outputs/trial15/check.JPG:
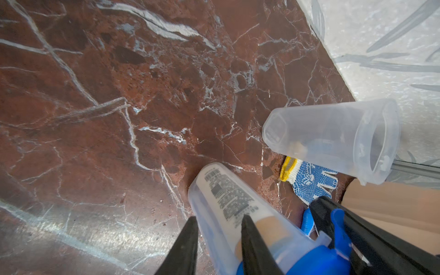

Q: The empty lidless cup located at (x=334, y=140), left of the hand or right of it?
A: Right.
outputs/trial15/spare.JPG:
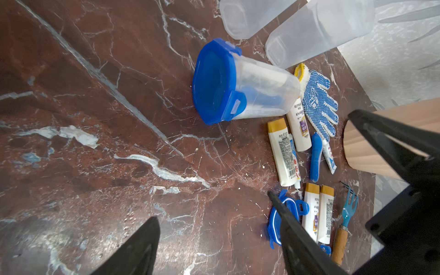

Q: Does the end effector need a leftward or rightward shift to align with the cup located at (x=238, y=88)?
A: Right, judging by the image.
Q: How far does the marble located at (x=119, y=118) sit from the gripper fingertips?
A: 15.2 centimeters away.
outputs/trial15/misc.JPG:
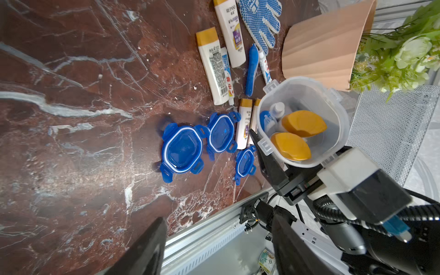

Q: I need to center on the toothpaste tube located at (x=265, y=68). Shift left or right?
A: Right, no doubt.
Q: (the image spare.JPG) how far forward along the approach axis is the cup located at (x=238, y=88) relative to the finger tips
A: 10.1 centimeters in the pointing direction.
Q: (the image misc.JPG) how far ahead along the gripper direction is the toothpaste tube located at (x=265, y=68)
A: Approximately 37.2 centimeters.
